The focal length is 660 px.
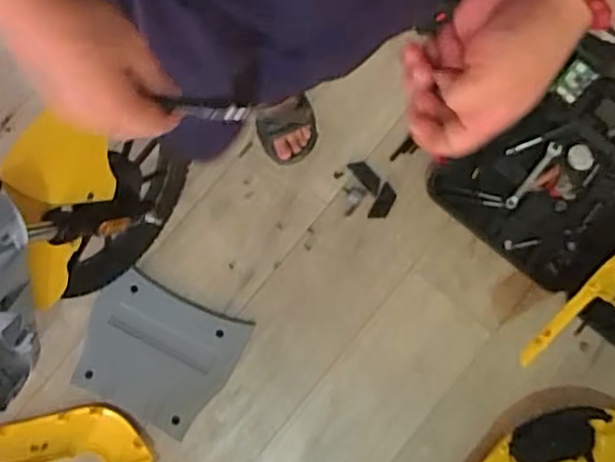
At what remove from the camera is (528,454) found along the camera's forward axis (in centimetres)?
128.4

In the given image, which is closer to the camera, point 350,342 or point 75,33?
point 75,33

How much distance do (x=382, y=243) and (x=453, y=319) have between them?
19.8 centimetres

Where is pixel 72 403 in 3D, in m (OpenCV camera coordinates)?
(-0.455, 0.333, 1.266)

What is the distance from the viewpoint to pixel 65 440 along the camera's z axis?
4.050 feet

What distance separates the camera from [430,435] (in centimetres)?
129.0

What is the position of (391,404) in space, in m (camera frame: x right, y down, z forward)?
(0.156, 0.328, 1.298)

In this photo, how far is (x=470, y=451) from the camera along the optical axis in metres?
1.288

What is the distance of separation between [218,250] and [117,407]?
13.73 inches

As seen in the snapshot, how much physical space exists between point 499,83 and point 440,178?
947mm

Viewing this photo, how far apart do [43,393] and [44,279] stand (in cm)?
38.3

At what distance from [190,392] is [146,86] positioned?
3.045 ft

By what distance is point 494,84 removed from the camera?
15.16 inches

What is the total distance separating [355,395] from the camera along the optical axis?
128.8cm

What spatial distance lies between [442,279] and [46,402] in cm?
80.4

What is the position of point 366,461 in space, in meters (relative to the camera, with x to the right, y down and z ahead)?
(0.108, 0.429, 1.282)

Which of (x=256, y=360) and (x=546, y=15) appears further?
(x=256, y=360)

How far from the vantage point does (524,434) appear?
50.75 inches

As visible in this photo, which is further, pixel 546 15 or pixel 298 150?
pixel 298 150

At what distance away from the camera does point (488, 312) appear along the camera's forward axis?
1.320 metres

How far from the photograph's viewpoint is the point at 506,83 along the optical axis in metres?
0.388
